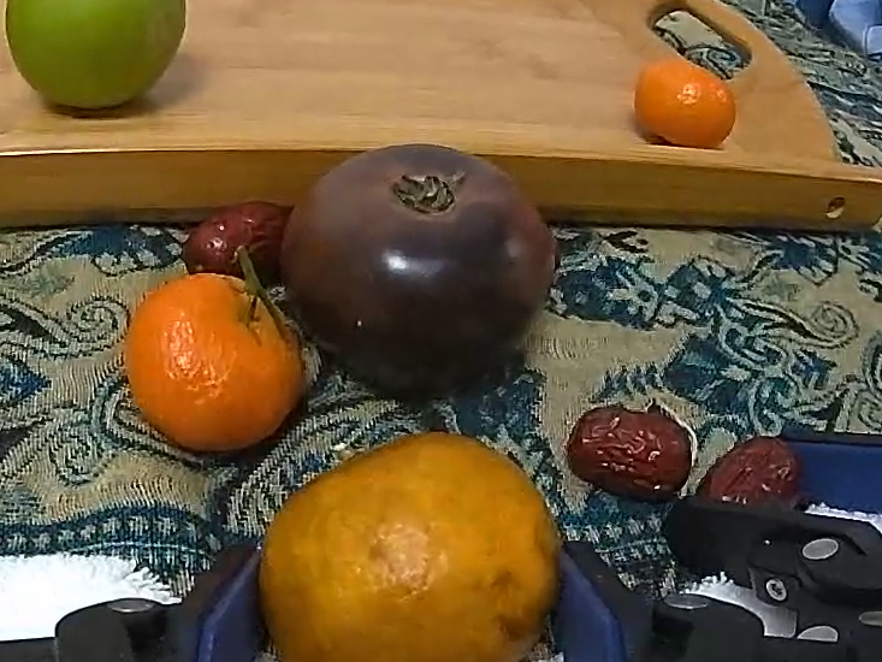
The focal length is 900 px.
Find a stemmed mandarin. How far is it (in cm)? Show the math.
Position in the image: (213, 362)
Edge pixels: (172, 279), (254, 445)
Span in pixels = √((254 - 172)² + (445 - 279)²) = 185 px
Physical span ≈ 4.0 cm
Distance from the camera = focal length × physical span / span in pixels = 900 × 4.0 / 185 = 19.5 cm
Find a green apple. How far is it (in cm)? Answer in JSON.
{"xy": [95, 17], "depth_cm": 24.9}
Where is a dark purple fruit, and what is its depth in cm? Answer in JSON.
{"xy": [416, 267], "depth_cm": 20.0}
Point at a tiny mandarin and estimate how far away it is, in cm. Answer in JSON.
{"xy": [682, 104], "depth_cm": 30.4}
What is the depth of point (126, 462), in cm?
18.7
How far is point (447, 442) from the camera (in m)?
0.15
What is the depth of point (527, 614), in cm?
13.6
